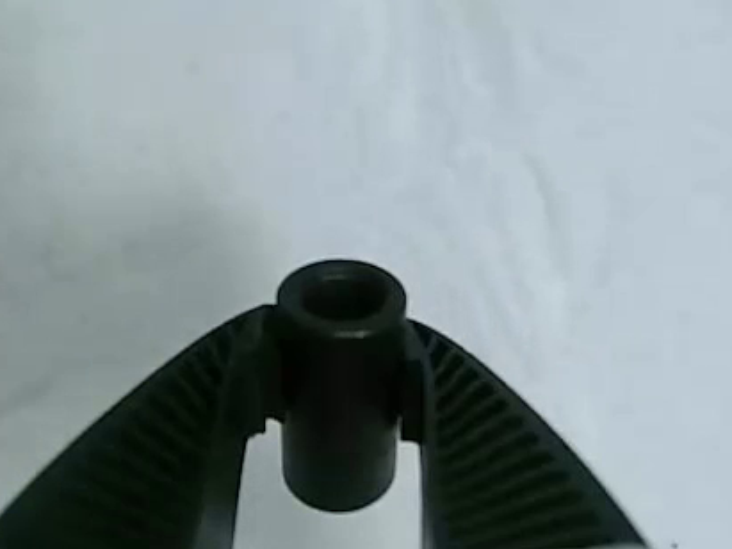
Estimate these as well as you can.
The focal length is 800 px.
Please report the distance between the lens and the spot at pixel x=319, y=195.
Approx. 183 millimeters

Depth estimate for the spot at pixel x=487, y=75, please.
Approx. 179 millimeters

How far off is the spot at pixel x=715, y=262 from whoever took this picture?
Approx. 178 millimeters

What depth would a depth sensor at the camera report for the spot at pixel x=718, y=492?
Approx. 181 millimeters

How far does the spot at pixel x=570, y=65 lie from the point of view of this shot?
Approx. 177 millimeters

